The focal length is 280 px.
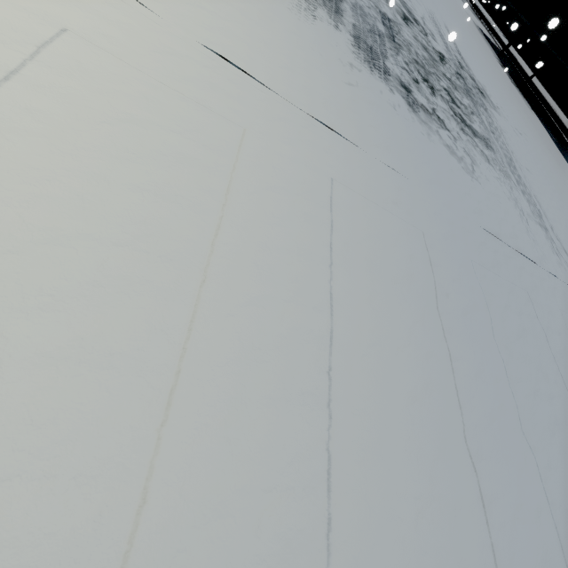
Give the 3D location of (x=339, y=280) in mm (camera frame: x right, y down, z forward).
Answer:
(272, -20, 1391)

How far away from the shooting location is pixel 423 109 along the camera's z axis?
337 cm

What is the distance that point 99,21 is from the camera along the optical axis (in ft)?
4.36

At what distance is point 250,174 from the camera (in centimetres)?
139

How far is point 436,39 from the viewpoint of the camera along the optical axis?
6.15m

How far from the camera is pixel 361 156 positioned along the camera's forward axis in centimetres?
207

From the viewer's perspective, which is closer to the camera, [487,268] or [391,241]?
[391,241]

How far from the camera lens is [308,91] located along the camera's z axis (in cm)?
208

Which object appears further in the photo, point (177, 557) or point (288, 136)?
point (288, 136)

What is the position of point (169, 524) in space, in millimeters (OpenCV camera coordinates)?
(-288, 609, 717)

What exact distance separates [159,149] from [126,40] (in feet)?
2.23

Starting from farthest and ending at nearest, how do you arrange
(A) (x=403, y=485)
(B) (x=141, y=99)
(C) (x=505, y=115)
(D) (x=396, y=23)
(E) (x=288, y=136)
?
(C) (x=505, y=115)
(D) (x=396, y=23)
(E) (x=288, y=136)
(B) (x=141, y=99)
(A) (x=403, y=485)

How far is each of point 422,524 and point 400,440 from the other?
277 millimetres

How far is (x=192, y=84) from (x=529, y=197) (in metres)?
4.90

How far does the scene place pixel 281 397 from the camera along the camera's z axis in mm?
1000

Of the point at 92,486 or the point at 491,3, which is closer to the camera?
the point at 92,486

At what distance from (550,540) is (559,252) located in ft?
12.4

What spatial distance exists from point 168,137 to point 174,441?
46.6 inches

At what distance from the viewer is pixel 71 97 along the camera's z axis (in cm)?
109

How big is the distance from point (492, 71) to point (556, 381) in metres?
11.4

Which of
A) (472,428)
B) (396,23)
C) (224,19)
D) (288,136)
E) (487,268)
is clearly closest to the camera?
(472,428)

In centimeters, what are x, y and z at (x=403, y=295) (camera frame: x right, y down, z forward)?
(68, 6, 162)

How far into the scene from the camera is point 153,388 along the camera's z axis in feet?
2.69
